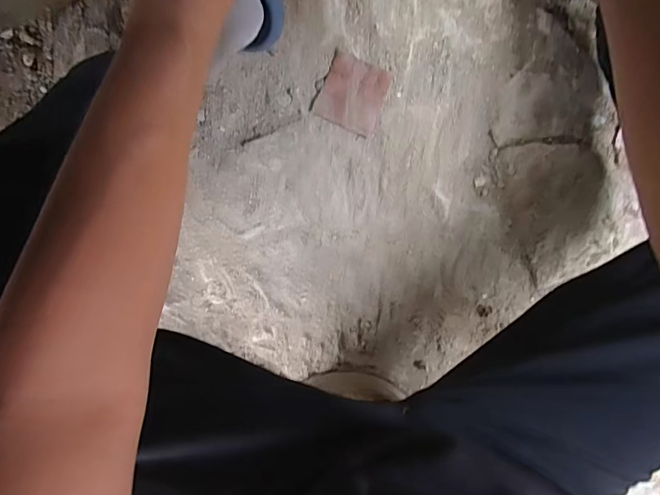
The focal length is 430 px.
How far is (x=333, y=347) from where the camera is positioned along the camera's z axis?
570mm

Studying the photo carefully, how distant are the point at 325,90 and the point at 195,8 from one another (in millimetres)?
290

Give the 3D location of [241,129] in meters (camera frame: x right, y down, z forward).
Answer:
(-0.107, -0.143, 0.517)

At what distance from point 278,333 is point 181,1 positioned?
1.349 feet

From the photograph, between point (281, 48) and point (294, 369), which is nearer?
point (281, 48)

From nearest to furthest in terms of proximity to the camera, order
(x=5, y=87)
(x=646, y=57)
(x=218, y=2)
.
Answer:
(x=646, y=57), (x=218, y=2), (x=5, y=87)

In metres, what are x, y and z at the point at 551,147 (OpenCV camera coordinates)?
(0.275, -0.124, 0.531)

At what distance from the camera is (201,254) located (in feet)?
1.761

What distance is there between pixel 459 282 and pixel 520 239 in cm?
9.8

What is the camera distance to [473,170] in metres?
0.552

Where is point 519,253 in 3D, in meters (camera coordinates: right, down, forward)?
(0.254, 0.009, 0.574)

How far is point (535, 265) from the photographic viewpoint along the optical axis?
57.2 cm

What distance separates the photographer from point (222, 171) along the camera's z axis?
51.0 centimetres

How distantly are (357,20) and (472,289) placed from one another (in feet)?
1.212

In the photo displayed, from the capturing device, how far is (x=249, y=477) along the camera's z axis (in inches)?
12.92

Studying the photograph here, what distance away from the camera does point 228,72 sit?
19.75 inches

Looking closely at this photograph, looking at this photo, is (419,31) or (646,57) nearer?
(646,57)

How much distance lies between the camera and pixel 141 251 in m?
0.212

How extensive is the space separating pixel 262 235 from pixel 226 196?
2.56 inches

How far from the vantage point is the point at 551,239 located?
22.07 inches

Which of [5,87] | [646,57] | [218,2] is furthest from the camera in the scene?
[5,87]

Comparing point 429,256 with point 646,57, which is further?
point 429,256

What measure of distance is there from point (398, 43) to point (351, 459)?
1.458 ft
